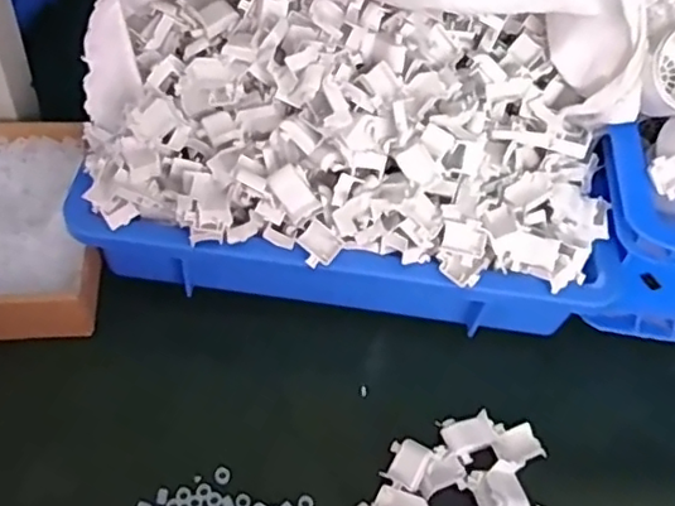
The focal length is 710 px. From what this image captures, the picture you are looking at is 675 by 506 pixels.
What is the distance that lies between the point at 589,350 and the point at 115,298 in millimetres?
357

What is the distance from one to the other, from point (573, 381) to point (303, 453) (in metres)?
0.204

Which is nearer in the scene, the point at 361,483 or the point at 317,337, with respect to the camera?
the point at 361,483

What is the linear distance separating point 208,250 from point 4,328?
0.514 feet

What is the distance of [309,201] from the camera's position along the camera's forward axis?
45.0 centimetres

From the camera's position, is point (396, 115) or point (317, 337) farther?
point (317, 337)

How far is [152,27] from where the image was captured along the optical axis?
477mm

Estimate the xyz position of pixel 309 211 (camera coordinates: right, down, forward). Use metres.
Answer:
(-0.019, -0.028, 0.456)

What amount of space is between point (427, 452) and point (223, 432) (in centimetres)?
13.4

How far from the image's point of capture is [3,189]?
20.79 inches

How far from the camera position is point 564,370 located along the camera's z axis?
0.536 metres

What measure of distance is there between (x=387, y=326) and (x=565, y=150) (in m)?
0.181

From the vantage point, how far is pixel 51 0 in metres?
0.698

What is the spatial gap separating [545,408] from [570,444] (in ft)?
0.094

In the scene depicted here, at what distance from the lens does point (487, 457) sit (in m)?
0.487

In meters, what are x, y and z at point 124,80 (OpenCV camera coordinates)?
(-0.149, -0.121, 0.479)

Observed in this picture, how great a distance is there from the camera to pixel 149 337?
0.523 meters

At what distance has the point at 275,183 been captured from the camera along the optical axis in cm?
44.0

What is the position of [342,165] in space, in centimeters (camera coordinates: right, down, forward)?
(0.2, -5.7, 45.2)

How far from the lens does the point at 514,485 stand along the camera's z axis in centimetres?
46.6
